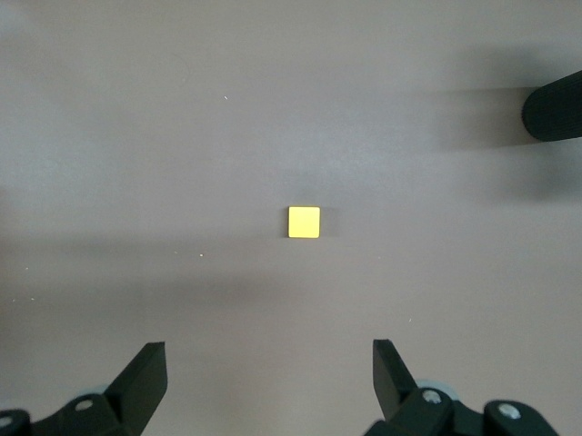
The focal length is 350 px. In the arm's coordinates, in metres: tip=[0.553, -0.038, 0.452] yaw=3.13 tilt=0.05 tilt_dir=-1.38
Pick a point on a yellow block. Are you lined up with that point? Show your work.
Yellow block: pixel (303, 222)
Where the gripper would land: (287, 235)
Error right in the picture ≈ 0.027 m
Error up in the picture ≈ 0.027 m
Picture right, in the arm's axes = (cos(yaw), sin(yaw)) = (cos(3.13), sin(3.13)) = (-1.000, 0.012)
Picture up, in the arm's axes = (-sin(yaw), cos(yaw)) = (-0.012, -1.000)
Move = error right × picture right + error up × picture up = 0.027 × (-1.000, 0.012) + 0.027 × (-0.012, -1.000) = (-0.027, -0.027) m
Goal = tip + move = (0.553, -0.038) + (-0.027, -0.027) = (0.526, -0.065) m
Distance to move = √((-0.027)² + (-0.027)²) = 0.038 m
Lined up (within 0.02 m)? 0.038 ≥ 0.02, so no
